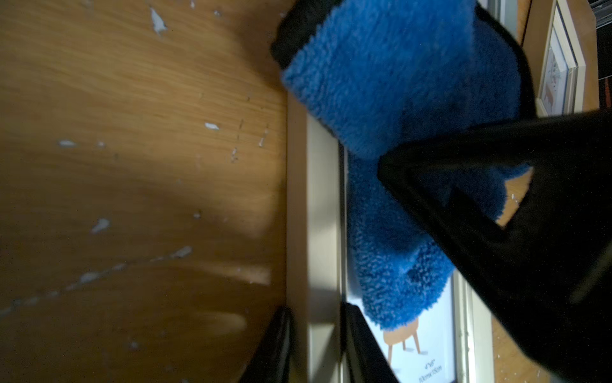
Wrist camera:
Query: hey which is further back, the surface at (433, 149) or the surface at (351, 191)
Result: the surface at (351, 191)
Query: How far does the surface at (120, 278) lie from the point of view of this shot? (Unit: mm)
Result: about 71 mm
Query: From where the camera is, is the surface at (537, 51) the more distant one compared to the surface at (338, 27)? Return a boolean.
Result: true
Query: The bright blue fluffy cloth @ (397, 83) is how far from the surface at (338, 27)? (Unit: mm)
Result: about 29 mm
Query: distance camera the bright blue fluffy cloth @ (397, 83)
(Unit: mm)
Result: about 80 mm
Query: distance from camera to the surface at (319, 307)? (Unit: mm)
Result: about 84 mm
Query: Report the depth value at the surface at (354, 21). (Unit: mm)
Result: about 67 mm
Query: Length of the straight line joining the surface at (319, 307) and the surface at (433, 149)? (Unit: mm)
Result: about 70 mm
